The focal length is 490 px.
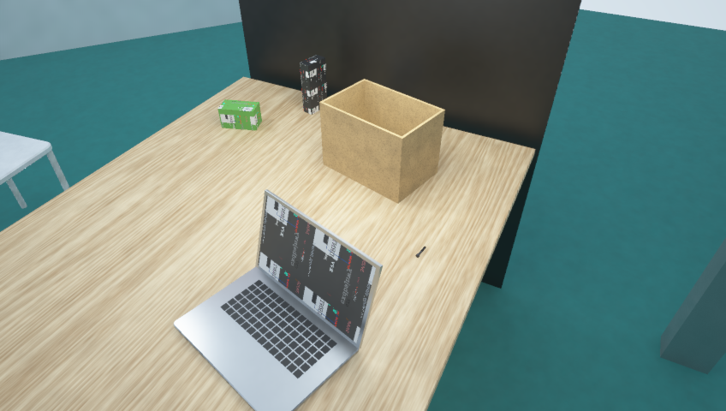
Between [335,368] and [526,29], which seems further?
[526,29]

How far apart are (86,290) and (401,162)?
0.836 m

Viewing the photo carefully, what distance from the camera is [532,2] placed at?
1.434 metres

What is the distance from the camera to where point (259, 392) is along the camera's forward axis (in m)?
0.956

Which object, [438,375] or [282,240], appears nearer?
[438,375]

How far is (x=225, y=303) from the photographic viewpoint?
1.122 m

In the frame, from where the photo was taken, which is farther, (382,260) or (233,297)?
(382,260)

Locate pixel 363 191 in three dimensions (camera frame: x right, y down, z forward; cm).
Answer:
(0.1, -4.2, 146.0)

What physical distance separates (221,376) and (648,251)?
212.7cm

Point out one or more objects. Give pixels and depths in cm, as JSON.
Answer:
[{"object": "box", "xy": [240, 115], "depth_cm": 168.8}, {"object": "laptop", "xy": [287, 312], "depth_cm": 110.5}]

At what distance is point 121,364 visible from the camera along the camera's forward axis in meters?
1.016

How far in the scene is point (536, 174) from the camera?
2810 millimetres

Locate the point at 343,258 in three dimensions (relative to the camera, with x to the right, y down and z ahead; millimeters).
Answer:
(-39, 107, 997)

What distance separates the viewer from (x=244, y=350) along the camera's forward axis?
102.8cm

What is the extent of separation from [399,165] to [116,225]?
2.580ft

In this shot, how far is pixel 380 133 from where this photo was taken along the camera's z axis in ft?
4.329

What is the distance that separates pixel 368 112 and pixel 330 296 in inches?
29.13

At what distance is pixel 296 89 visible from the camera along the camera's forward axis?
2030mm
